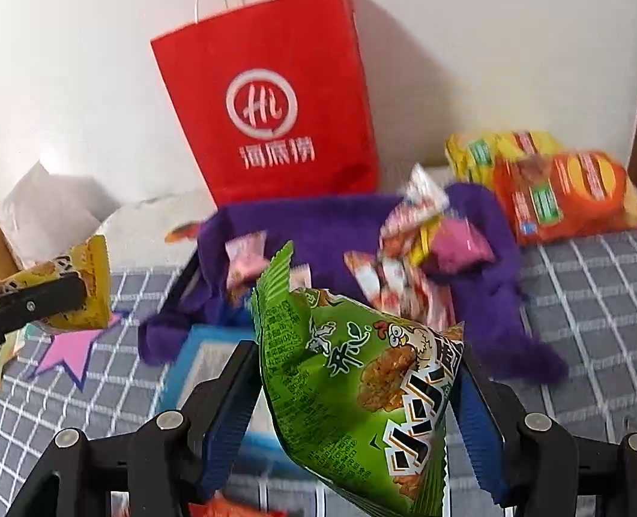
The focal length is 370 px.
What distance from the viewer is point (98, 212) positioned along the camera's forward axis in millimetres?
672

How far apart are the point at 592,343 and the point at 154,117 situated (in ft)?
2.11

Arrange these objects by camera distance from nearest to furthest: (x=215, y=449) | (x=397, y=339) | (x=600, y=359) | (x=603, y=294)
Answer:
(x=215, y=449), (x=397, y=339), (x=600, y=359), (x=603, y=294)

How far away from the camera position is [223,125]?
1.349 feet

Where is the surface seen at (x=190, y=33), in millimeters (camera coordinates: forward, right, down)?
(334, -146, -243)

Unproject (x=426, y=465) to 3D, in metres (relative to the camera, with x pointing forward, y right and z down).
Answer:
(0.080, 0.026, 0.053)

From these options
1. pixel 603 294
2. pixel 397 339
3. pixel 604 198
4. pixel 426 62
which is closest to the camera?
pixel 397 339

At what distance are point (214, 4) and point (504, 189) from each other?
0.44 m

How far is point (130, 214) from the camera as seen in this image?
60.5cm

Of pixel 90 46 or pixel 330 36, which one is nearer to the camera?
pixel 330 36

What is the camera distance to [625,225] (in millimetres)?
307

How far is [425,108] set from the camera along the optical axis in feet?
1.56

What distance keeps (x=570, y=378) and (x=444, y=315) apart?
0.12 meters

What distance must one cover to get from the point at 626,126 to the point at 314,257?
0.55 metres

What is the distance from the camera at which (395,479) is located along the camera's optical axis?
0.08 metres

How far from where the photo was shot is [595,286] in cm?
28.2

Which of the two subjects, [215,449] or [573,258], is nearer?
[215,449]

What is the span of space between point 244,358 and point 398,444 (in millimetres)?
50

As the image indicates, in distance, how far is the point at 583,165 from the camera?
325mm

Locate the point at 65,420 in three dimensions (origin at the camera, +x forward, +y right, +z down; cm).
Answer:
(30.3, -27.7, 17.3)

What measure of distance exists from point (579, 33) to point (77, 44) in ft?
2.51

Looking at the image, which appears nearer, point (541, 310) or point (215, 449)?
point (215, 449)

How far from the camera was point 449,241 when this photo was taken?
304mm
